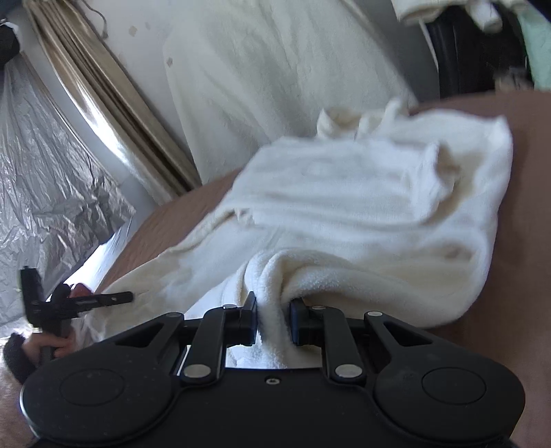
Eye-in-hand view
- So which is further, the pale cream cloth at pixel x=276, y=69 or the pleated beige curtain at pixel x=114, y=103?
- The pleated beige curtain.
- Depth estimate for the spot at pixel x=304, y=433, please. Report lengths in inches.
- 1.5 inches.
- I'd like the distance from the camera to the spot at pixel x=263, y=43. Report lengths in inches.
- 24.8 inches.
